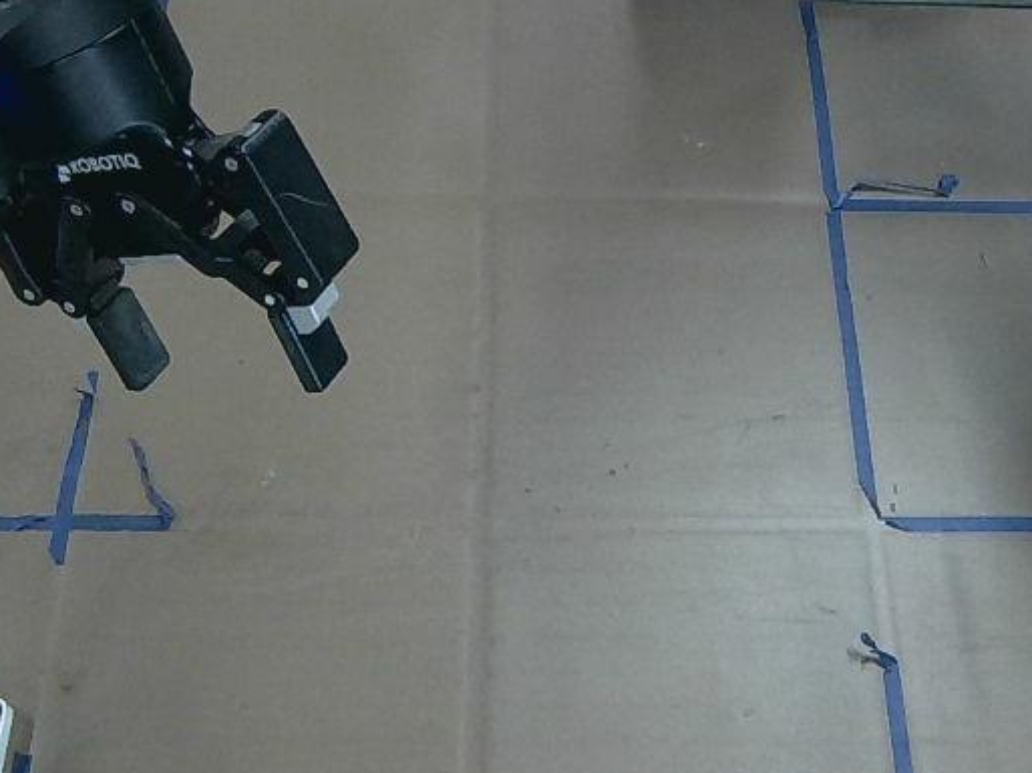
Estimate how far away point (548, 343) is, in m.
0.92
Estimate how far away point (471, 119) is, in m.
1.00
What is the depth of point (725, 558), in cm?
85.0
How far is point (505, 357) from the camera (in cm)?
91.1
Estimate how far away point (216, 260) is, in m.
0.49
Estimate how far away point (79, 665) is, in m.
0.80
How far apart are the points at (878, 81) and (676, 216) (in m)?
0.20
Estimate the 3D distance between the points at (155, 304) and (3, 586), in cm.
20.0
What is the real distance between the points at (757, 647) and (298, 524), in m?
0.28
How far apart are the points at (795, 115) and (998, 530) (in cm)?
33.5
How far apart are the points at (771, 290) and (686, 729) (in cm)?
30.1
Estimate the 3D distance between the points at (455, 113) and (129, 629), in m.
0.41
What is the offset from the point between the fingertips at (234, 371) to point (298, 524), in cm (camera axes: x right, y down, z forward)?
-3.7, 10.4, 29.6
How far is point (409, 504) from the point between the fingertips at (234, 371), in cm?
32.4
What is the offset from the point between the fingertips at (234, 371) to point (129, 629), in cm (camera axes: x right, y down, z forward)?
-12.9, 16.0, 26.4
